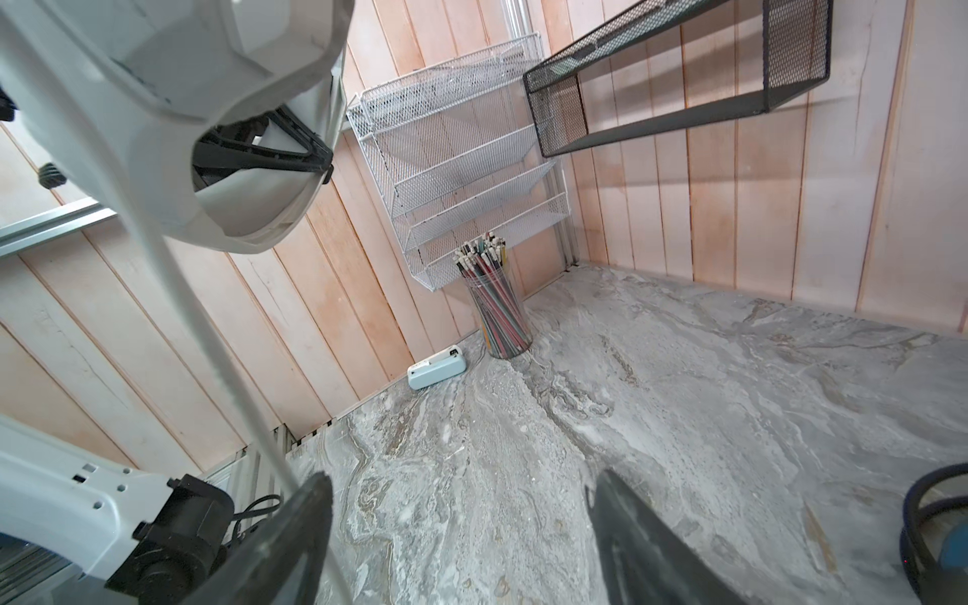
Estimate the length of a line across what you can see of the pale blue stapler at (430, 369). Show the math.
Physical size ≈ 10.3 cm
Edges: (408, 378), (464, 356)
Size in pixels = sqrt((464 - 408)^2 + (378 - 356)^2) = 60 px
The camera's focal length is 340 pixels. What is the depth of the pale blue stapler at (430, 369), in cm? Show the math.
Depth = focal length * physical size / size in pixels = 340 * 10.3 / 60 = 58.4 cm
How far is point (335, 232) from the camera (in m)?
0.64
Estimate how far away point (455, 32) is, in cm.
64.5
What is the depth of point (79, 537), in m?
0.27
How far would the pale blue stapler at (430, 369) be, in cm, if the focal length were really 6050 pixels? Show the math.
Depth = focal length * physical size / size in pixels = 6050 * 10.3 / 60 = 1038.6 cm
